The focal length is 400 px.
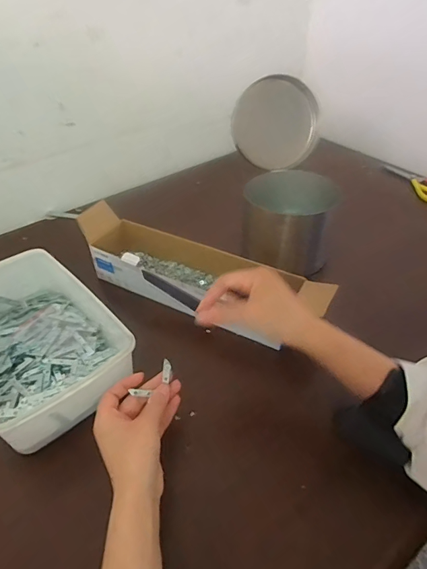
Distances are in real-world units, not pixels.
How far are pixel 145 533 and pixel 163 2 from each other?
2.927ft

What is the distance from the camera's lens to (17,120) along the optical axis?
2.383 feet

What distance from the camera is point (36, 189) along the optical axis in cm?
81.1

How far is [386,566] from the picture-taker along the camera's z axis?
358mm

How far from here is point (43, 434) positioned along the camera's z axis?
1.442 feet

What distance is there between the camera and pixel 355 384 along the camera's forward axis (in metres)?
0.390

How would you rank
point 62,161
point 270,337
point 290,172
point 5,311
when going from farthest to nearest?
point 62,161 > point 290,172 > point 5,311 > point 270,337

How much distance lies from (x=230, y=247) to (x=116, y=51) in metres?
0.471

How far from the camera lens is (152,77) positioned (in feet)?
2.809

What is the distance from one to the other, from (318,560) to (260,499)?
73 mm

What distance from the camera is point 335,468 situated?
42.1 cm

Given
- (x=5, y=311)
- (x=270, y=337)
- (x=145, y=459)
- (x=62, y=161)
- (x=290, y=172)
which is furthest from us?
(x=62, y=161)

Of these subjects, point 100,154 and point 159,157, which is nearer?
point 100,154

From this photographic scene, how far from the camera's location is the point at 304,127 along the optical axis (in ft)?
2.314

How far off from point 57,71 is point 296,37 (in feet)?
2.098

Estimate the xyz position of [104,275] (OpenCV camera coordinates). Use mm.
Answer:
(-182, -15, 670)

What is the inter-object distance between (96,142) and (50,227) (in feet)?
0.661

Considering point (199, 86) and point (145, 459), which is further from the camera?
point (199, 86)

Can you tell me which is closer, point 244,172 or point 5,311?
point 5,311

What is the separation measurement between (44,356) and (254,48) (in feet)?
2.747

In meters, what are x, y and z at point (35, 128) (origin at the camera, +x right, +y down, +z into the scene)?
(-0.334, -0.292, 0.751)

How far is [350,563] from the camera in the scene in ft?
1.205

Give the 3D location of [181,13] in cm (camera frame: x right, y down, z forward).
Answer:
(-6.5, -55.4, 81.9)
